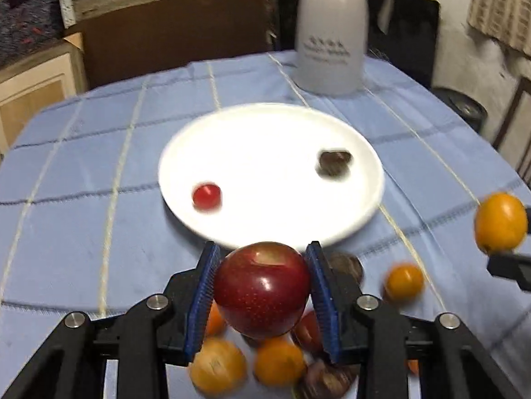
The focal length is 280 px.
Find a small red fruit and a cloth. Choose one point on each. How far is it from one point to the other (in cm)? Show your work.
Small red fruit: pixel (206, 195), depth ≈ 28.0 cm
Cloth: pixel (51, 245), depth ≈ 26.0 cm
Offset in the image plane ≈ 20.6 cm
Depth offset = 28.0 − 26.0 = 2.0 cm
Distance = √(offset in the image plane² + depth offset²) = √(20.6² + 2.0²) = 20.7 cm
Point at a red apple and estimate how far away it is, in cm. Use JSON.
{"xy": [262, 289], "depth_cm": 9.2}
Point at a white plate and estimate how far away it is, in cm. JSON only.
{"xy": [361, 209], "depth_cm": 27.2}
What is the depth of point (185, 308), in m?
0.077
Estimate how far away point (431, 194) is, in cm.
31.5
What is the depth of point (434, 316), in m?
0.199
